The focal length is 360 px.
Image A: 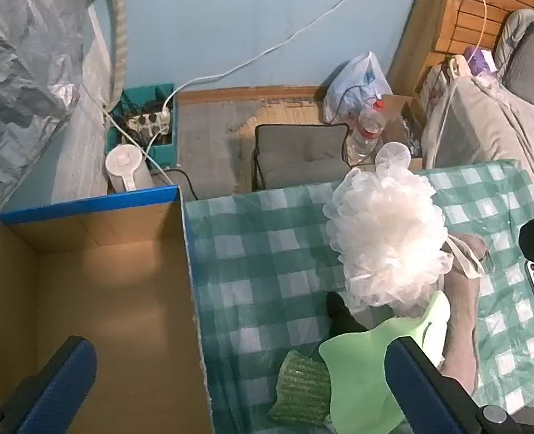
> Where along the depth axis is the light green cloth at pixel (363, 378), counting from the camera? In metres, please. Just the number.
0.327
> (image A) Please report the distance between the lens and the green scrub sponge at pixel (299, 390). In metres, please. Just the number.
0.332
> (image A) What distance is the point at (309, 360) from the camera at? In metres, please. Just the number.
0.348
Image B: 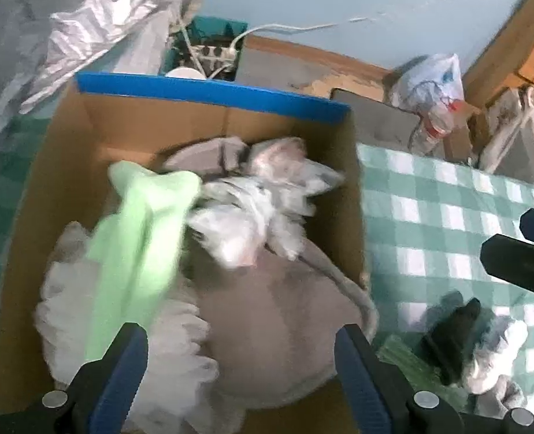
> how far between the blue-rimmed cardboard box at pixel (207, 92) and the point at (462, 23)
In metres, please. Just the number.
1.279
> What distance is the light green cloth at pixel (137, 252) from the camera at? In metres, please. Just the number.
0.159
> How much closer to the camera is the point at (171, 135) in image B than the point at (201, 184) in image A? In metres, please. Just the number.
0.964
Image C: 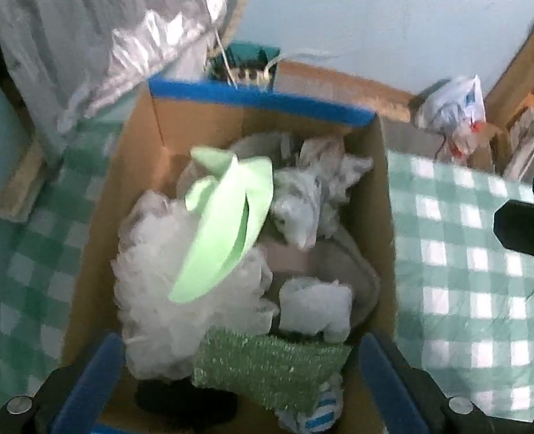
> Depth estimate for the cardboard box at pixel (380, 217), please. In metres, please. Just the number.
0.279
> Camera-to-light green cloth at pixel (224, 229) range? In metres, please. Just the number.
0.212
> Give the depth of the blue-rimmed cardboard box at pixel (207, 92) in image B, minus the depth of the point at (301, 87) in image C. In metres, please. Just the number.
-1.152
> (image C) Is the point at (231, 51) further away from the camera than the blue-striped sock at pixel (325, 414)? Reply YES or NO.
YES
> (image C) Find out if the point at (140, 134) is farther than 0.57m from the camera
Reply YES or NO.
NO
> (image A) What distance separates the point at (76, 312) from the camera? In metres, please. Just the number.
0.359
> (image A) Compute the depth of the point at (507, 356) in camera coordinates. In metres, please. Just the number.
0.378
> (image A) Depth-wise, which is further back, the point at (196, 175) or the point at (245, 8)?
point at (196, 175)
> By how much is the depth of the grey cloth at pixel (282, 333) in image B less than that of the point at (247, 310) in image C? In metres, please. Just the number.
0.036
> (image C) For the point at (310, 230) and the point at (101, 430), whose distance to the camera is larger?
point at (310, 230)
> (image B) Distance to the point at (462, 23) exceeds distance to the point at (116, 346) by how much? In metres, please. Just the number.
0.947
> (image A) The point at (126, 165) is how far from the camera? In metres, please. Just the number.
0.989
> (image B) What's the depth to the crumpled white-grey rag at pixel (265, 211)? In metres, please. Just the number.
0.222
